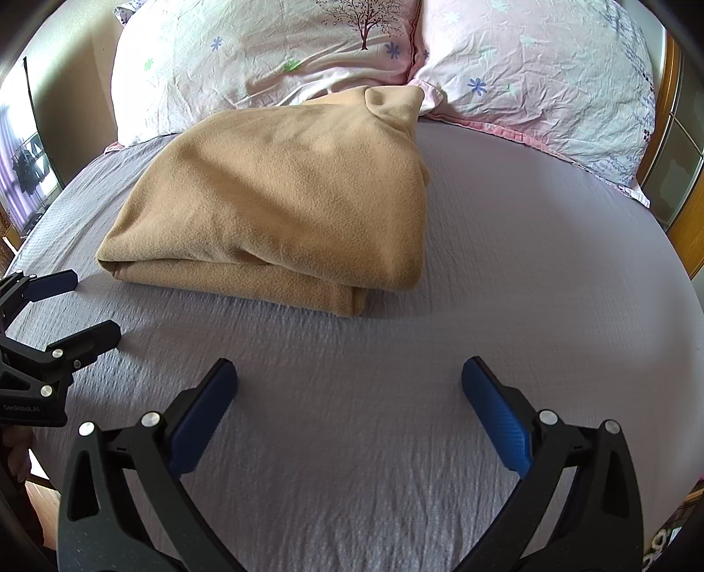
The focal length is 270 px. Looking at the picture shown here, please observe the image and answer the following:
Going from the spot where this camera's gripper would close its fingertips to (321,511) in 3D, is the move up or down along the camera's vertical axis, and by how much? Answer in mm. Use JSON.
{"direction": "down", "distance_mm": 49}

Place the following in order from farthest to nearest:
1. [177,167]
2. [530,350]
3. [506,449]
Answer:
1. [177,167]
2. [530,350]
3. [506,449]

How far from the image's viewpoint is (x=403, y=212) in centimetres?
11.2

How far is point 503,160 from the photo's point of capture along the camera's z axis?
25.1cm

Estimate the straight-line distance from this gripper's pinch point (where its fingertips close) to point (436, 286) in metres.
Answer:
0.060

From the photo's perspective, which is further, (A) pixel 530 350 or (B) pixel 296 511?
(A) pixel 530 350

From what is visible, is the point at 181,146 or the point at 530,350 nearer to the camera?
the point at 530,350

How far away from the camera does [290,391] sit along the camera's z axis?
0.352ft

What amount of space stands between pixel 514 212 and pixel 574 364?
13.4 centimetres

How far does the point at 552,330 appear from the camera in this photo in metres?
0.125

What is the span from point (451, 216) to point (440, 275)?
2.38 inches

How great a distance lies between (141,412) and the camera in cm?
9.4

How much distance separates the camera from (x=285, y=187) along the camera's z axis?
0.127 metres

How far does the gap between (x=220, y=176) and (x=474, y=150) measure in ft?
0.883

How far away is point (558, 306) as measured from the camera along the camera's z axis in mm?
135

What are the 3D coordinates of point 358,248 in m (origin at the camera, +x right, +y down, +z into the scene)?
(0.004, -0.017, 0.112)

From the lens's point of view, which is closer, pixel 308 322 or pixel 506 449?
pixel 506 449

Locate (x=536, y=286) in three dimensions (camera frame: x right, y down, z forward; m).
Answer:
(0.120, -0.001, 0.144)

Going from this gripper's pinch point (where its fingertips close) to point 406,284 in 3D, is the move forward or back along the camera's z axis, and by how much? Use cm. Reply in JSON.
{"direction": "back", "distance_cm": 2.0}

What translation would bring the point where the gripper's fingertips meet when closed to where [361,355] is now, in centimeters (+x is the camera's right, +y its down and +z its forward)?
(0.4, -0.7, -1.2)

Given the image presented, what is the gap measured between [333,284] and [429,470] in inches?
3.57

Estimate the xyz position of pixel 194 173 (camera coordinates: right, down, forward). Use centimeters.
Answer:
(-9.6, -7.1, 13.7)

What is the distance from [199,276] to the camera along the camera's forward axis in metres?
0.131

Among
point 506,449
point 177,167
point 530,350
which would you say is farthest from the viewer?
point 177,167

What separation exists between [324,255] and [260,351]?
53 mm

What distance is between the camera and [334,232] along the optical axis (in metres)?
0.115

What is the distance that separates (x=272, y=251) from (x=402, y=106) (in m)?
0.151
